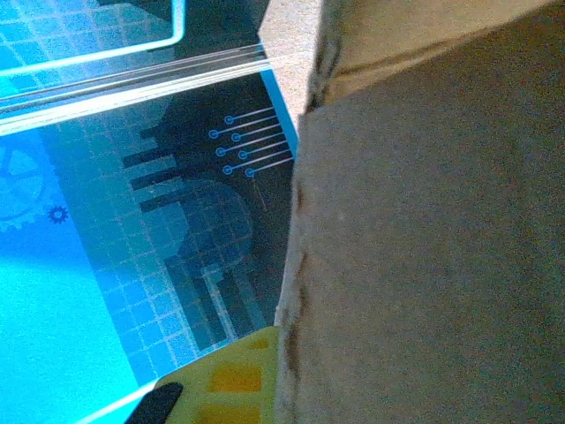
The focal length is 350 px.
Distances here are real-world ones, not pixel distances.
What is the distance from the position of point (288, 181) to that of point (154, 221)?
265 millimetres

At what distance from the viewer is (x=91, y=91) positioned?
1.896ft

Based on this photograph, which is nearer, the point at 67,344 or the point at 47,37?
the point at 47,37

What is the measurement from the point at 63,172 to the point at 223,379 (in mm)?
630

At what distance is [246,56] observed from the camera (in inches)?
25.94

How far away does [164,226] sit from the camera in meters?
0.618

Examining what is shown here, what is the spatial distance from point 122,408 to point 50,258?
27.3cm

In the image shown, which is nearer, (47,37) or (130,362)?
(47,37)

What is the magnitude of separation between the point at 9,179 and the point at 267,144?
0.442 meters

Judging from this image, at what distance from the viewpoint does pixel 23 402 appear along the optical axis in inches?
20.76

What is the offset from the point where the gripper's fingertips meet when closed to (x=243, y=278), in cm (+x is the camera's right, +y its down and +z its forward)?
(-7.7, 8.4, 55.6)

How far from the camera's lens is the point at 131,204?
0.605 meters

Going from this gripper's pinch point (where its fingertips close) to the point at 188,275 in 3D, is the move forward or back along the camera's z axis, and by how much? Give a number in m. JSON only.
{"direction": "forward", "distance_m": 0.527}

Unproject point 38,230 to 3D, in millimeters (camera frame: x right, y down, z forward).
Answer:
(-401, 24, 558)

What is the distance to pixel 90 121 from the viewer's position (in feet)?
1.968

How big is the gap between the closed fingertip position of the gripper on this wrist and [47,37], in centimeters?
55.0

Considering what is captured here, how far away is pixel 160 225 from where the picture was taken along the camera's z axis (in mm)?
616

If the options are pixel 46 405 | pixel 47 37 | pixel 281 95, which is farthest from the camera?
pixel 281 95

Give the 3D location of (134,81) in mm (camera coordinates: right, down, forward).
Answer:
(-261, -234, 599)

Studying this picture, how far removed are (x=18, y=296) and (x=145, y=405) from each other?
63.3 cm

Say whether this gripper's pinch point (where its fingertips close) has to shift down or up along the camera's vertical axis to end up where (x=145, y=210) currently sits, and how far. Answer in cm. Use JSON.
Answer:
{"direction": "up", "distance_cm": 4.3}

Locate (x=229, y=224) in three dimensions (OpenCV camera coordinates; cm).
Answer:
(-10.3, 1.7, 65.2)

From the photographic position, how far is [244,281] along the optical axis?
2.130ft

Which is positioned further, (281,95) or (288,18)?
(281,95)

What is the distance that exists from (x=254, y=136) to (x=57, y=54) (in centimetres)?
33.8

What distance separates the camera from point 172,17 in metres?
0.504

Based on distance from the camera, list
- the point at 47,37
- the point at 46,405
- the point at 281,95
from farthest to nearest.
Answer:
1. the point at 281,95
2. the point at 46,405
3. the point at 47,37
